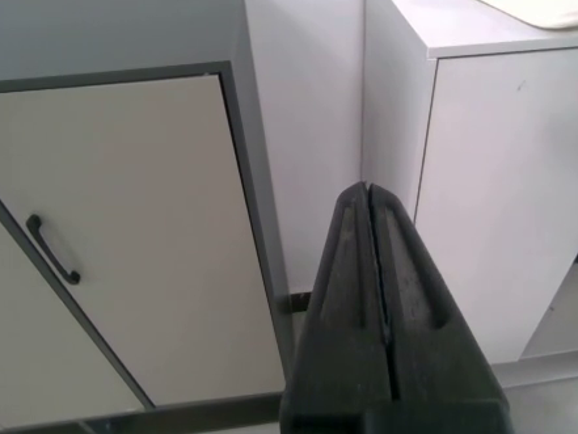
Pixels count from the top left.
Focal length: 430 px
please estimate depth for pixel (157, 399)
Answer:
0.724 metres
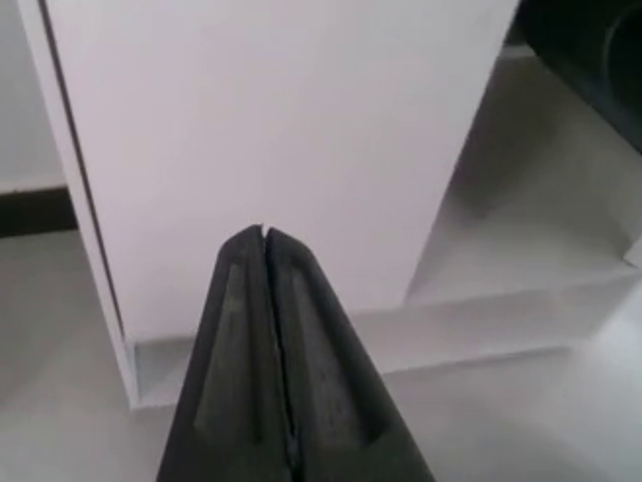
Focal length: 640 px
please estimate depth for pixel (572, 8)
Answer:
0.483 metres
